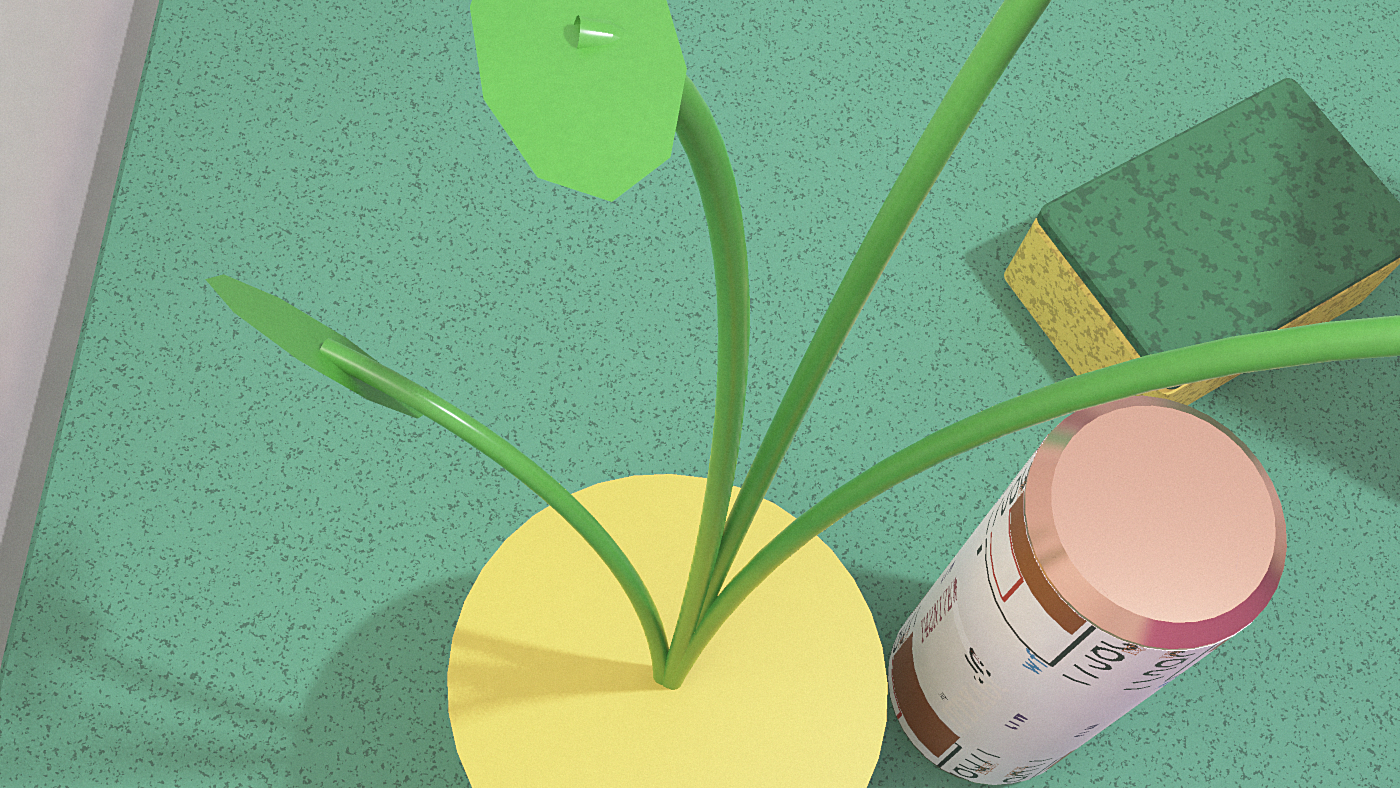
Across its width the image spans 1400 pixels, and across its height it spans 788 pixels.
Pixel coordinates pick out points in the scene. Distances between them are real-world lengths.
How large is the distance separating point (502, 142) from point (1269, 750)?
0.27m

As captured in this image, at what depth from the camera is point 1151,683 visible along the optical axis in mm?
353

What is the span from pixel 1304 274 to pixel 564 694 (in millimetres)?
246

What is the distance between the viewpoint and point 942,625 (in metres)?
0.40

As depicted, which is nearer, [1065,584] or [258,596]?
[1065,584]

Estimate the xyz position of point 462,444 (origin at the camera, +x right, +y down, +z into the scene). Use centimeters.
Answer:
(-6.5, 1.4, 46.8)

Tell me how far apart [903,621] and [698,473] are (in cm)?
6.8

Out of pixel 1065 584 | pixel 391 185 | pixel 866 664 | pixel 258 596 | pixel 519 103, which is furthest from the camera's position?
pixel 391 185

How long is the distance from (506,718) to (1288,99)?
0.30 metres

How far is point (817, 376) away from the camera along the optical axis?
23.0 centimetres

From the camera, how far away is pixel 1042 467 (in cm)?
33.8

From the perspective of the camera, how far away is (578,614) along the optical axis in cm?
36.5

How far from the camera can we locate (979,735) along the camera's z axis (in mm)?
408

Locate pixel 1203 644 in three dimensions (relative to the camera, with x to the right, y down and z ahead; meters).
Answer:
(0.096, 0.048, 0.329)

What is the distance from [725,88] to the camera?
1.725 ft

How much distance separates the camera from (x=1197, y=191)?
1.579 ft

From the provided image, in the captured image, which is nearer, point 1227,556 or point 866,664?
point 1227,556
